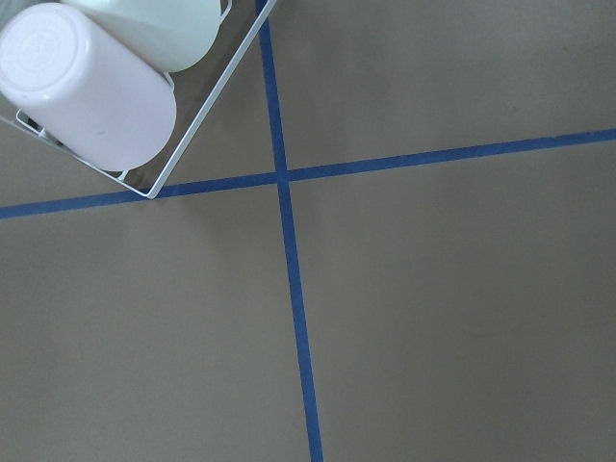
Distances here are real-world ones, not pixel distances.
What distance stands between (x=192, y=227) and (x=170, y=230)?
0.018 meters

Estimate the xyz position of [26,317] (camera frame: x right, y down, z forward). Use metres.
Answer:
(-0.240, 0.071, 0.379)

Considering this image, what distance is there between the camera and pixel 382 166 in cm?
39.0

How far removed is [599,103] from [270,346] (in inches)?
14.05

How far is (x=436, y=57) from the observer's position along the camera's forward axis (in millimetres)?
397

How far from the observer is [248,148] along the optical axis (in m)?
0.391

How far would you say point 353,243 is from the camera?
1.261ft

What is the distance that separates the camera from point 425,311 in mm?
379

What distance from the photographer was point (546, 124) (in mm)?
392

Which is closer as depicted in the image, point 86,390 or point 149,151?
point 149,151

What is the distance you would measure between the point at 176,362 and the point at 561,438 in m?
0.327

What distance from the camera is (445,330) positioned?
37.8 cm

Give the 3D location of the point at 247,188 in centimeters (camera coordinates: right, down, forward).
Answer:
(-5.3, -3.9, 38.8)

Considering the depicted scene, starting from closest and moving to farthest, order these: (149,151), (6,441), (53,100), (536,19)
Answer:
(53,100)
(149,151)
(6,441)
(536,19)

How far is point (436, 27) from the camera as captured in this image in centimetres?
39.9

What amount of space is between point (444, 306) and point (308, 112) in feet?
0.671

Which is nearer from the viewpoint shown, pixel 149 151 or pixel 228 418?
pixel 149 151

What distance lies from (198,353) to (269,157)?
0.178 meters

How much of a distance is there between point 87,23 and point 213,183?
0.172 meters

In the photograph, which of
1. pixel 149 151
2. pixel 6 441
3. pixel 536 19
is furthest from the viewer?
pixel 536 19

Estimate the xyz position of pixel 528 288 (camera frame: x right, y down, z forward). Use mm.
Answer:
(187, 47, 380)

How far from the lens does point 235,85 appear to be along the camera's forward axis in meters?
0.395
